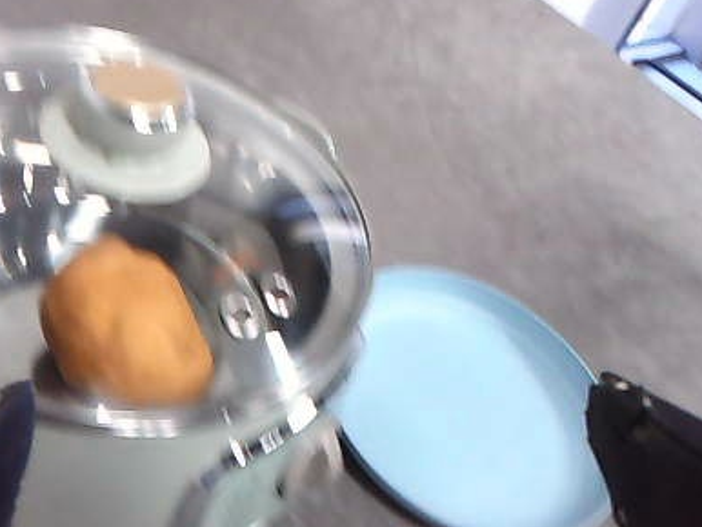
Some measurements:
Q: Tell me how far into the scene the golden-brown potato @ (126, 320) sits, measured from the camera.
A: about 357 millimeters
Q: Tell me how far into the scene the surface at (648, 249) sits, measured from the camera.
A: about 752 millimeters
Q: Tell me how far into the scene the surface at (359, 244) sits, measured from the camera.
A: about 412 millimeters
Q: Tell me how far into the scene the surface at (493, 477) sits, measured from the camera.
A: about 498 millimeters
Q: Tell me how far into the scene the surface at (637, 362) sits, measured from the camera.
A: about 631 millimeters
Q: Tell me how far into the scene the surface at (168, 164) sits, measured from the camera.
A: about 332 millimeters
